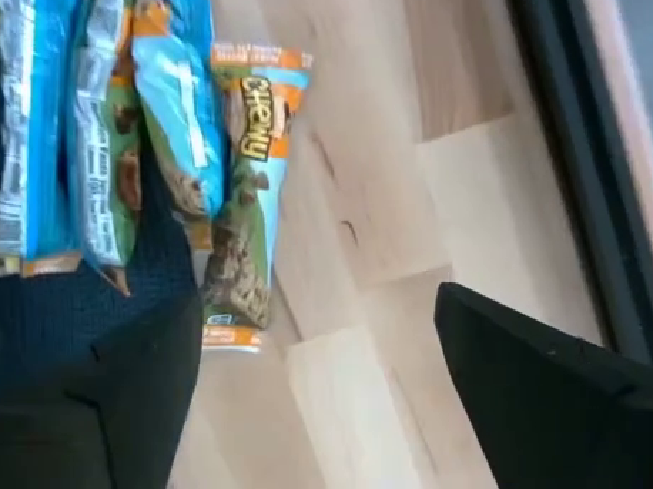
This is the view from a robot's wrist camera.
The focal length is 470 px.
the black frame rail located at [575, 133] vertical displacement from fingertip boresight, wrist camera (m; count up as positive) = +0.03
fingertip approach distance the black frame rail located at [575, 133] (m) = 0.09
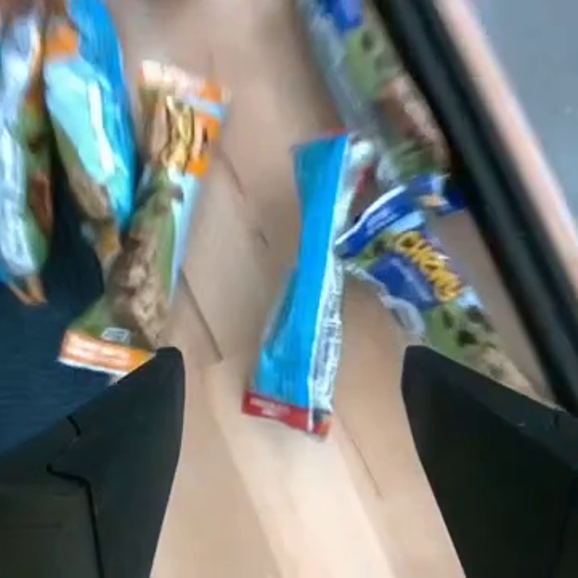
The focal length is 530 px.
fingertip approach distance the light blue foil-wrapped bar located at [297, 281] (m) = 0.10
